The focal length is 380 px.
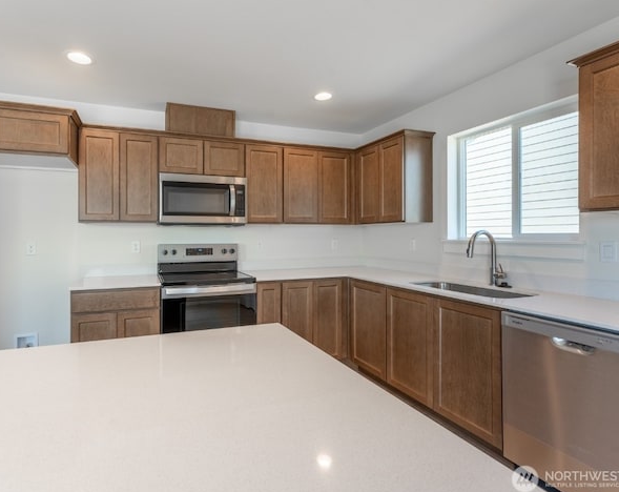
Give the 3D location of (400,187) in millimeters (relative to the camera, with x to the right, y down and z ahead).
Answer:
(773, -494, 3242)

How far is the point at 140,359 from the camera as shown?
1115 mm

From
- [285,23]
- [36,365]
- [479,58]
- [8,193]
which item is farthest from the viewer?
[8,193]

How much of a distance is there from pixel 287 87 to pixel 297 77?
0.21 meters

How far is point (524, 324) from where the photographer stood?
1.85 meters

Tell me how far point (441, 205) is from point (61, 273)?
325 centimetres

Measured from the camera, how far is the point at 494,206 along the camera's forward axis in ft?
9.28

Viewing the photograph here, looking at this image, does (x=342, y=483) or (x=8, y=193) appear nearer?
(x=342, y=483)

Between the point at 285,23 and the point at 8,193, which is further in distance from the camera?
the point at 8,193

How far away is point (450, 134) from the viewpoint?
310cm

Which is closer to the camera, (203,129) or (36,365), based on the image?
(36,365)

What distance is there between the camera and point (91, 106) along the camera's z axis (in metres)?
3.27

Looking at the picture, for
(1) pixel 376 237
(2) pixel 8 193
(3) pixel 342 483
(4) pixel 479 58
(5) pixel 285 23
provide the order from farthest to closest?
(1) pixel 376 237
(2) pixel 8 193
(4) pixel 479 58
(5) pixel 285 23
(3) pixel 342 483

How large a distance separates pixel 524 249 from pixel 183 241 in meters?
2.78

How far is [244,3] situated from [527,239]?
7.25 feet

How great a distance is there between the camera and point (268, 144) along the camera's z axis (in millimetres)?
3580

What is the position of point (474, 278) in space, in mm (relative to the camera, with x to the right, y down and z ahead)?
(1230, 239, 2866)

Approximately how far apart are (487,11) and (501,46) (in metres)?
0.46

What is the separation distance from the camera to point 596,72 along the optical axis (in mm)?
1802

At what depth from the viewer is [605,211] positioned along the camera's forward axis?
6.11 feet

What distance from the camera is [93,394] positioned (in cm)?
88

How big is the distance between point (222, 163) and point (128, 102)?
91 cm

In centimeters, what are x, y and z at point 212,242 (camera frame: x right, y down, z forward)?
(-93, -4, 368)
